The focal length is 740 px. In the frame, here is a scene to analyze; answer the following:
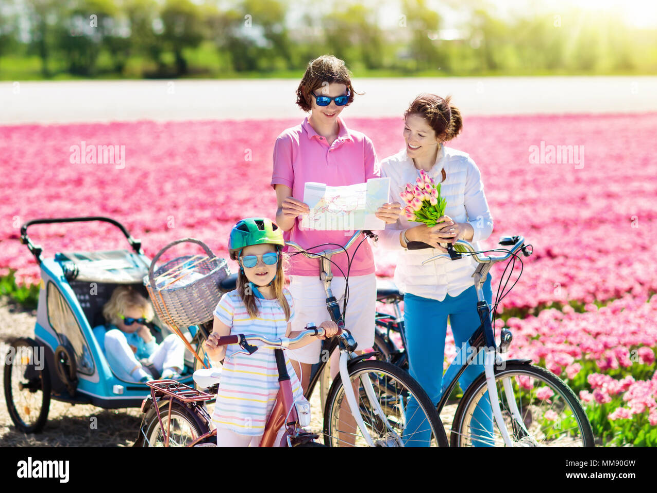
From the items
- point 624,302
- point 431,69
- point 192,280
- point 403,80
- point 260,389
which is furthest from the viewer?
point 431,69

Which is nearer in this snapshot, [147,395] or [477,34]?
[147,395]

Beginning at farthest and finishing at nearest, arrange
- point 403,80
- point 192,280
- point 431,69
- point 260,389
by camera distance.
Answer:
point 431,69, point 403,80, point 192,280, point 260,389

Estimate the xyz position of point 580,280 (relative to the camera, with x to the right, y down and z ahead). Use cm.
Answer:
(222, 30, 653)

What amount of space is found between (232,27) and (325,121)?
5448 centimetres

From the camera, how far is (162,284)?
3878 mm

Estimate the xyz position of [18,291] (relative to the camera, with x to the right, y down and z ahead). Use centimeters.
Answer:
(-293, 42, 701)

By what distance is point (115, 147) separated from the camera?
1526cm

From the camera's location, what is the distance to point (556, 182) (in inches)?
465

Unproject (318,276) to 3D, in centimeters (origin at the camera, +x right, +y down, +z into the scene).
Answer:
(-4, 14, 339)

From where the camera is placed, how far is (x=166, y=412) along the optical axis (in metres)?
3.35

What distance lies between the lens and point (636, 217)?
896 cm

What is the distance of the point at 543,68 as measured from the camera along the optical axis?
54.9 metres

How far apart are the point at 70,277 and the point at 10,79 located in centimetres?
4471

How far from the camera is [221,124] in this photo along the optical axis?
19429mm

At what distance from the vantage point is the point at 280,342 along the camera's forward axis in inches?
113

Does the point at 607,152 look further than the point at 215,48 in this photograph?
No

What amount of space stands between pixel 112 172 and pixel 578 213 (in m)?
7.80

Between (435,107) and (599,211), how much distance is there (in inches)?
277

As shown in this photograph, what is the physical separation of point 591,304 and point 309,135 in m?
3.56

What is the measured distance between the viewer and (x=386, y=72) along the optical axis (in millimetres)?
50513

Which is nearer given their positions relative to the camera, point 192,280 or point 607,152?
point 192,280

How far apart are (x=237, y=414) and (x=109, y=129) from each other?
15970mm
